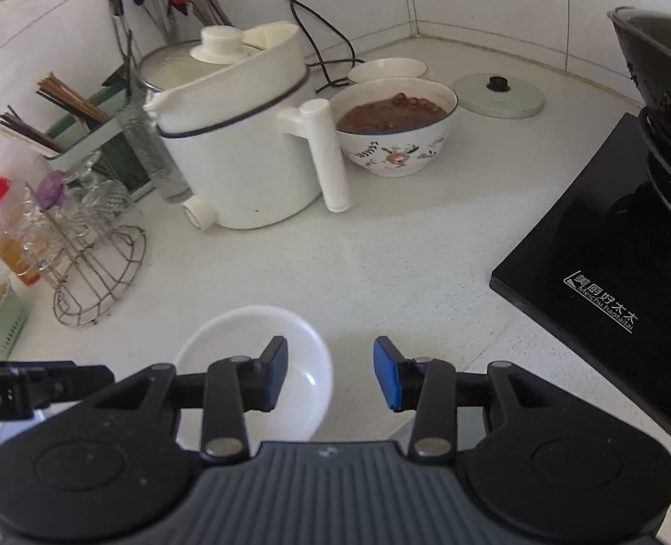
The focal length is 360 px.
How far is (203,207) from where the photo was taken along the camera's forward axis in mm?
354

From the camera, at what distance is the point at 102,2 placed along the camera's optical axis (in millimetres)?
341

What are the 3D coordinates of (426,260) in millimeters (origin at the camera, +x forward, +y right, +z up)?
(305, 80, 10)

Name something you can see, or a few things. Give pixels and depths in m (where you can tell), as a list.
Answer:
- black cooktop (612, 293): 0.226 m
- bowl (252, 352)
- white electric pot (247, 154): 0.301 m

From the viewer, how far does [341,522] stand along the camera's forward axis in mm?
41

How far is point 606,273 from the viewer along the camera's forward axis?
23.8 centimetres

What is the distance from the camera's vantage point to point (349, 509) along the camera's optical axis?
43 millimetres

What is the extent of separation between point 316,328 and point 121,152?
0.396 metres

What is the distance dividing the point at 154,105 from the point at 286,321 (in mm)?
209

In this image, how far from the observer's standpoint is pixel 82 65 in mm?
386

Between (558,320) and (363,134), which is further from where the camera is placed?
(363,134)

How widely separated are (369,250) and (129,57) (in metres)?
0.439

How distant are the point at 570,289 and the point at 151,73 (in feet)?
1.350

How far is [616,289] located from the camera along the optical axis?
8.93 inches

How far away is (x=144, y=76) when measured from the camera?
25.5cm

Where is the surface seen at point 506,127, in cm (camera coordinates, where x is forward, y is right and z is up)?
(41.3, 23.4, 19.5)

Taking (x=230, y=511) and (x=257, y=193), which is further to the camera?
(x=257, y=193)

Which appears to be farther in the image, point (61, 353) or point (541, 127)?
point (541, 127)
